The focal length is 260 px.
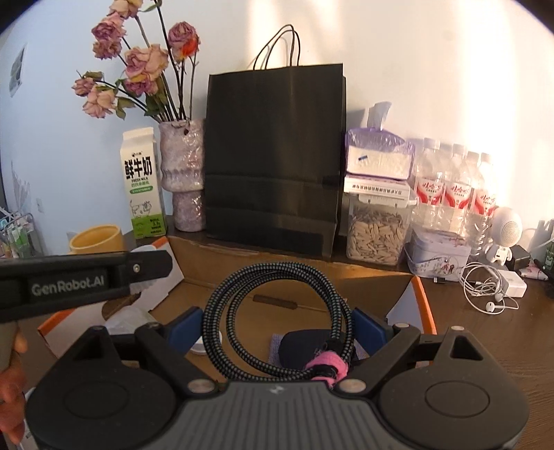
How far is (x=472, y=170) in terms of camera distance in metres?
0.377

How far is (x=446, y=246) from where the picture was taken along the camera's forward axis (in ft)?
1.173

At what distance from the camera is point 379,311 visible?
0.956ft

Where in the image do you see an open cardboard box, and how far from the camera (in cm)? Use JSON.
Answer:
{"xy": [346, 277], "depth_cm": 28.5}

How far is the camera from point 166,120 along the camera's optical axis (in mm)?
441

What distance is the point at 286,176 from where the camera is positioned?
42.2 cm

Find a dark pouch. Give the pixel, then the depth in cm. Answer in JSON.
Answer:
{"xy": [305, 346], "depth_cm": 22.4}

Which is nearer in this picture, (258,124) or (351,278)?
(351,278)

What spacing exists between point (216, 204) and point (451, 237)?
44.8 cm

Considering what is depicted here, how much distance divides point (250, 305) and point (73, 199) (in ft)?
3.423

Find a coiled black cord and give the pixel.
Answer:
(277,312)

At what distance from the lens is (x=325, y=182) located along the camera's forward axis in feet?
1.312

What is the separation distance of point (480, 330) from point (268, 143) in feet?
1.443

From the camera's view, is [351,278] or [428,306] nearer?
[428,306]

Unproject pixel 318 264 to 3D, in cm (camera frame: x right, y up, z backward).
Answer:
(4.6, -1.7, -29.1)

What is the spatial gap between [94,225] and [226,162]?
2.505 ft

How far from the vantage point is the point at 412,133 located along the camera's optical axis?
1.350 ft

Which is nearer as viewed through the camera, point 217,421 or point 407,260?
point 217,421

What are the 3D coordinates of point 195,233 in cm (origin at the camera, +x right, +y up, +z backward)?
(-17.6, 3.4, -53.3)

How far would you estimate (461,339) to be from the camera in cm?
7.3
